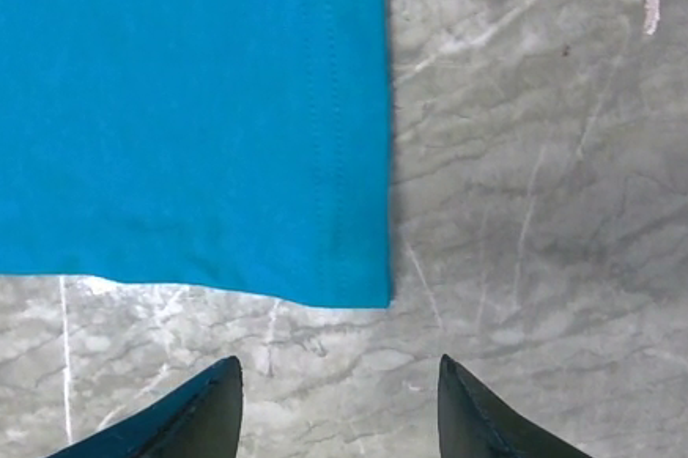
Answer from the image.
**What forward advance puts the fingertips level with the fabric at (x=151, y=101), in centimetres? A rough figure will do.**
8 centimeters

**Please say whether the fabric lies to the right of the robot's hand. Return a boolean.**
False

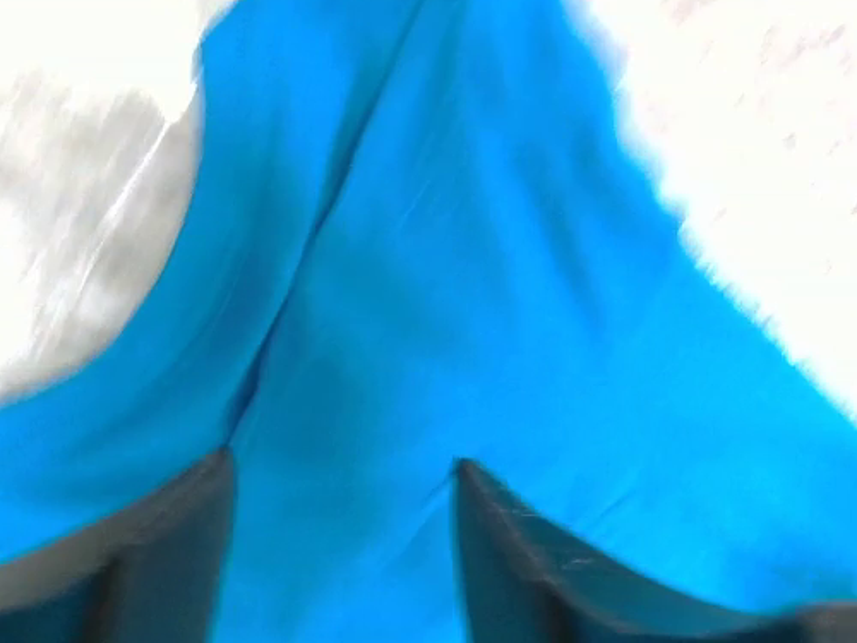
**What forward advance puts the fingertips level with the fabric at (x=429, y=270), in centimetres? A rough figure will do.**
10 centimeters

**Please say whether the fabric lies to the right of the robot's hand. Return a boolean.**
True

